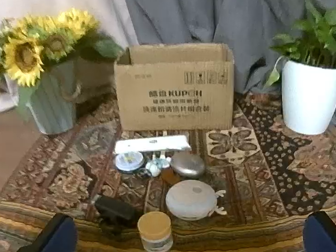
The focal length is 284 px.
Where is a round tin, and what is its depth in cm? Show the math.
Location: (129, 161)
Opposite edges: (113, 163), (144, 163)
Span in the image = 144 - 113 = 31 px
Real span ≈ 5.3 cm
Distance from the camera = focal length · real span / span in the image = 284 · 5.3 / 31 = 48.6 cm
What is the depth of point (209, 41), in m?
0.656
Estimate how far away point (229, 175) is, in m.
0.465
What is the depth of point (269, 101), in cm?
68.3
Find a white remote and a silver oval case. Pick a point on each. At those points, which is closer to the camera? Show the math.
White remote: at (152, 145), depth ≈ 52.9 cm
Silver oval case: at (188, 165), depth ≈ 45.6 cm
Comparison: 45.6 < 52.9
Closer: silver oval case
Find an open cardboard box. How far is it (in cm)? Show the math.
Location: (174, 93)
Opposite edges: (115, 88), (234, 86)
Span in the image = √((234 - 115)² + (88 - 86)²) = 119 px
Real span ≈ 23.2 cm
Distance from the camera = focal length · real span / span in the image = 284 · 23.2 / 119 = 55.4 cm
